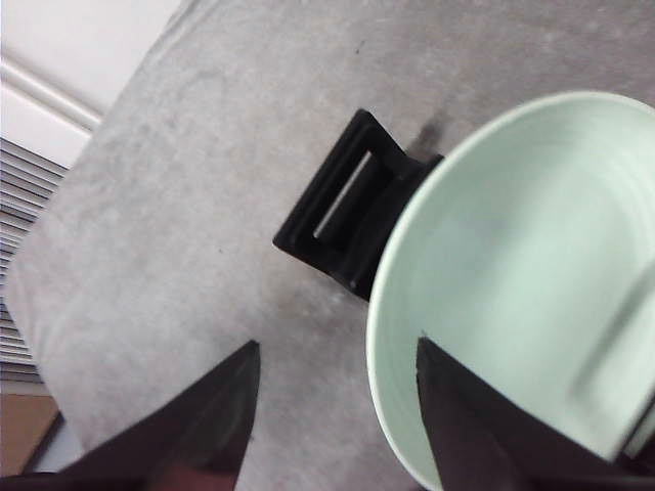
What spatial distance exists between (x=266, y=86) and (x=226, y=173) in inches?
4.18

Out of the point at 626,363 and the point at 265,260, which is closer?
the point at 626,363

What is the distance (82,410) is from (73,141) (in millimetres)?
1093

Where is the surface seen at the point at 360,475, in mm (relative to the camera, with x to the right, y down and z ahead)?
(18, 164, 330)

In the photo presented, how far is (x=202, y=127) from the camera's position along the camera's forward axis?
54.2 centimetres

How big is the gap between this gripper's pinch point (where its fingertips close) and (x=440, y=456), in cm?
3.5

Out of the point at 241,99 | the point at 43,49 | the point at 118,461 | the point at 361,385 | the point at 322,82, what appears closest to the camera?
the point at 118,461

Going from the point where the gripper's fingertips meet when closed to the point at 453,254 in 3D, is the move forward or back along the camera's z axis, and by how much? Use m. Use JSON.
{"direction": "forward", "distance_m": 0.089}

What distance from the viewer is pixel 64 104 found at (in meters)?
1.268

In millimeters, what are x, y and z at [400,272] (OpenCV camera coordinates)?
(27, 12, 194)

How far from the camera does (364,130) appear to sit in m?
0.321

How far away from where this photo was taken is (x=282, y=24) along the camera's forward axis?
526mm

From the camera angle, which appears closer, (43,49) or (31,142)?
(43,49)

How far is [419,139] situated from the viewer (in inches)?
15.34

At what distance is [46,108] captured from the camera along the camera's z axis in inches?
49.22

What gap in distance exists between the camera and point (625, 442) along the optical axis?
0.243m

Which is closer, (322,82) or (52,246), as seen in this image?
(322,82)

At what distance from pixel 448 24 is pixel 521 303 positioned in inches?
11.35

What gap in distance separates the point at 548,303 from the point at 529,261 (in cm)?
2.7

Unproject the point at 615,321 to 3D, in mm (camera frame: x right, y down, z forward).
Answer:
(151, 42, 251)

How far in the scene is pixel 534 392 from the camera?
244 mm

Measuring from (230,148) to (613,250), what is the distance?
1.265 feet

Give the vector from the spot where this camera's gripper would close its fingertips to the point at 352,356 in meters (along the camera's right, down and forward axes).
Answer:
(0.012, 0.058, 0.236)

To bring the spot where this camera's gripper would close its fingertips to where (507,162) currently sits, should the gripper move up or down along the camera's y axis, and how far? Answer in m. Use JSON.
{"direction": "up", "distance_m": 0.066}

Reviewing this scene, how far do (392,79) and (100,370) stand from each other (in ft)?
1.403

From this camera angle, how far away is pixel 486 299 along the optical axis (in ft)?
0.742

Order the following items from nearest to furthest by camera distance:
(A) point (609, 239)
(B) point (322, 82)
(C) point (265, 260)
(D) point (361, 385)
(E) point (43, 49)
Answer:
(A) point (609, 239)
(D) point (361, 385)
(C) point (265, 260)
(B) point (322, 82)
(E) point (43, 49)
